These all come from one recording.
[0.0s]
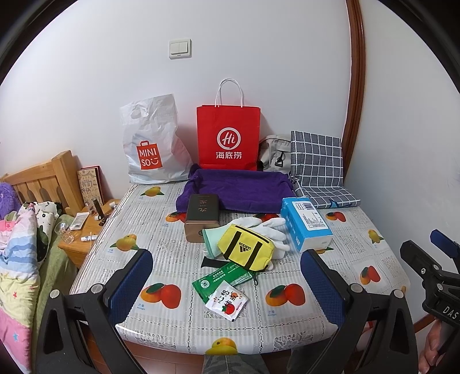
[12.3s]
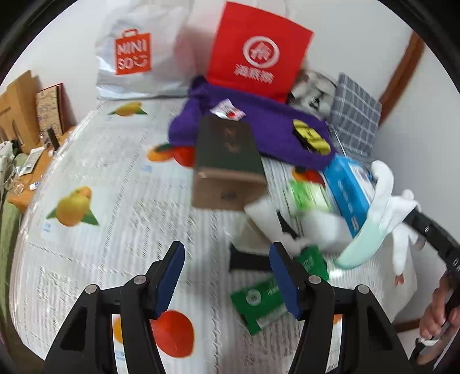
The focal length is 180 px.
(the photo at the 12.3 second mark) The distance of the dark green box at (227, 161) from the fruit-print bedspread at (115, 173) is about 161 mm.
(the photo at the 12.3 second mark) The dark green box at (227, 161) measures 77 mm across.
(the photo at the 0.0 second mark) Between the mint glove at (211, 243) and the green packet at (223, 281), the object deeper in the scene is the mint glove.
